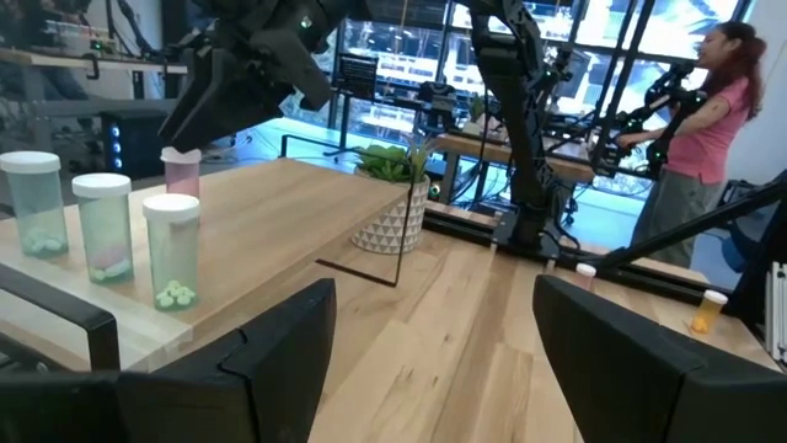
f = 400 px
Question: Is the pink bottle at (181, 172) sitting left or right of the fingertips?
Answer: left

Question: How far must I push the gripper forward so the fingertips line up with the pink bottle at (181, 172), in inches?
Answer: 7.9 in

